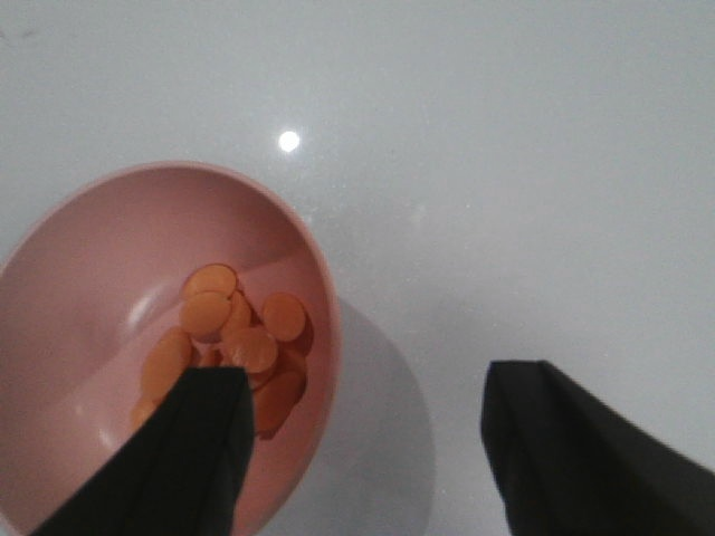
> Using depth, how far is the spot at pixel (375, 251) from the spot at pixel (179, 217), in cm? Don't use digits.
Nine centimetres.
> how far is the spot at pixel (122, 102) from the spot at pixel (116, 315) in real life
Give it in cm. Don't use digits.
Twelve centimetres.
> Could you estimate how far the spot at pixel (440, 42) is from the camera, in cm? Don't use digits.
Twenty-seven centimetres.
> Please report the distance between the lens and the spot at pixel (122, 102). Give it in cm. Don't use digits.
Twenty-nine centimetres.
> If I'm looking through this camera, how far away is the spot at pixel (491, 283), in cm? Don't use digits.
Twenty-three centimetres.
